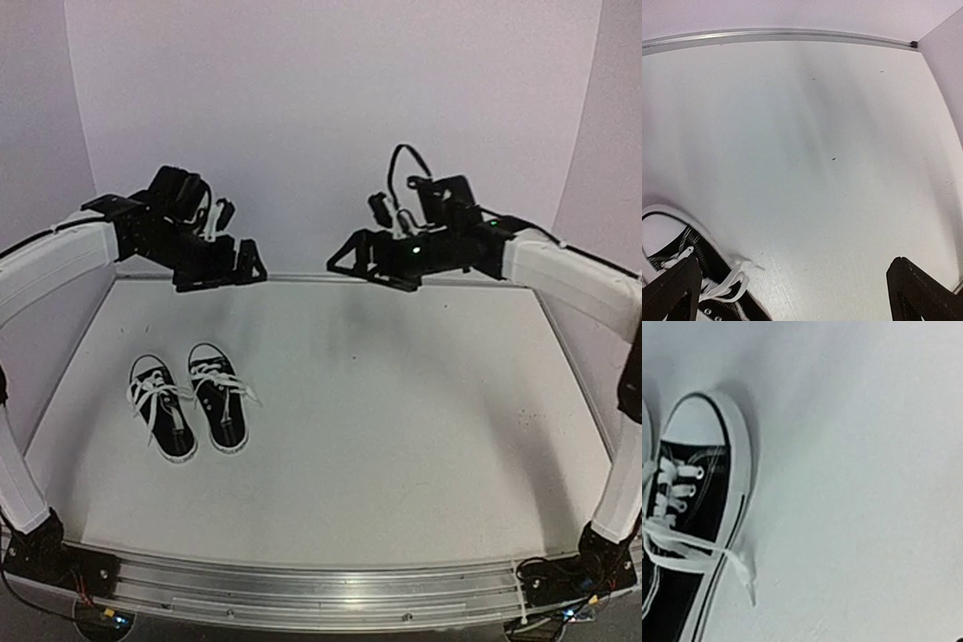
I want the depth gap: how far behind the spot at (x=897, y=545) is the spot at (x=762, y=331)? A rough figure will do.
4 inches
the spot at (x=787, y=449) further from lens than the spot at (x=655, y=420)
Nope
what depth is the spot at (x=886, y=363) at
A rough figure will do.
15 inches
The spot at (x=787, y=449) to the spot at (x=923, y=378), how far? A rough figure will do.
5 inches
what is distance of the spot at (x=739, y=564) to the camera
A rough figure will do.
16 inches
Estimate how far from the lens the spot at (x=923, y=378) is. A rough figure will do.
15 inches
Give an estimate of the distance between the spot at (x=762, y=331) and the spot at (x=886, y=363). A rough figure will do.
5 inches
